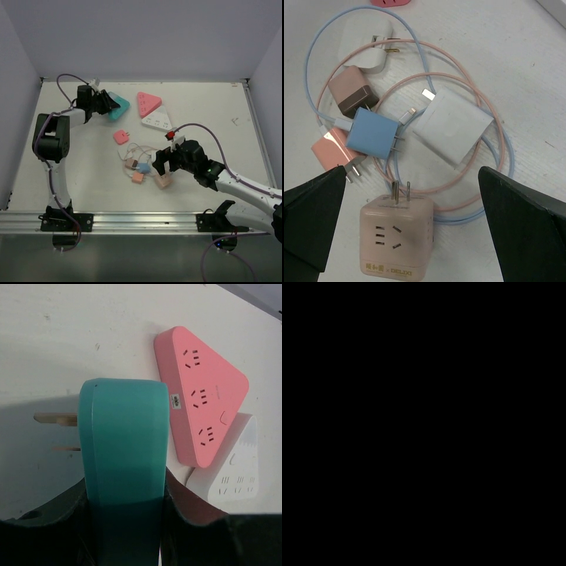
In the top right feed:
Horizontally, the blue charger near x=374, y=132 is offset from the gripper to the left.
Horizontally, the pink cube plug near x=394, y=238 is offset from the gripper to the left.
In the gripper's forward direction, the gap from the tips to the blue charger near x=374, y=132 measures 3in.
